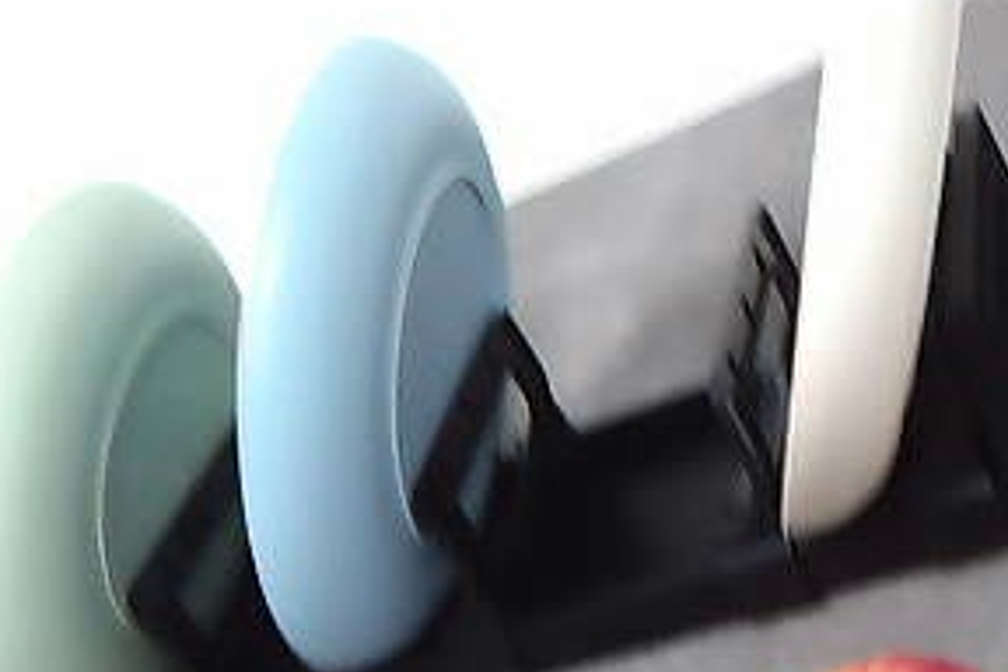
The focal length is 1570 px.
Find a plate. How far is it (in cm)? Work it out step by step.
Pixel: (383, 267)
Edge pixels: (304, 659), (423, 62)
Apparent span = sqrt((423 - 304)^2 + (659 - 62)^2) = 609 px
Physical span ≈ 17.4 cm
Depth = focal length * physical span / apparent span = 1570 * 17.4 / 609 = 44.9 cm
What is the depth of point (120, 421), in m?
0.505
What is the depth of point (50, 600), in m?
0.482
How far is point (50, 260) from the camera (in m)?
0.472
